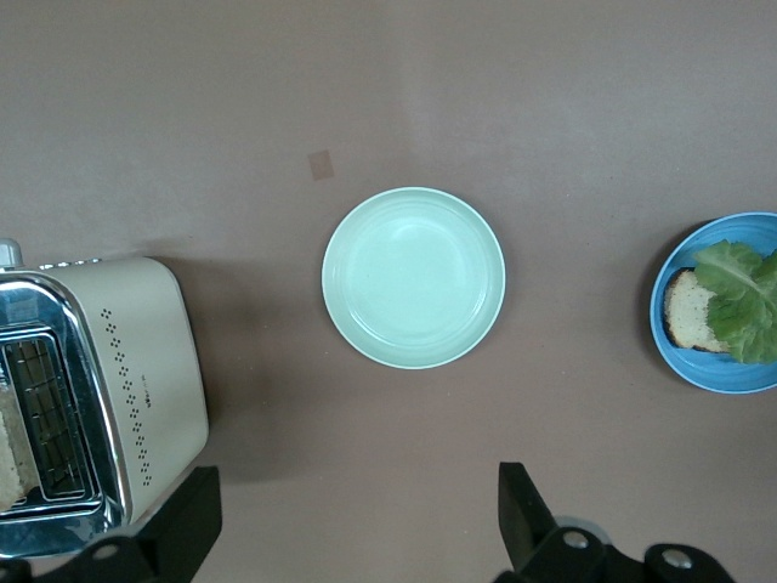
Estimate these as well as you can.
### If the robot turns its camera a little to the left, does the toaster move toward the middle of the view?
Yes

### If only the left half of the picture were kept, would the toaster be cropped out?
No

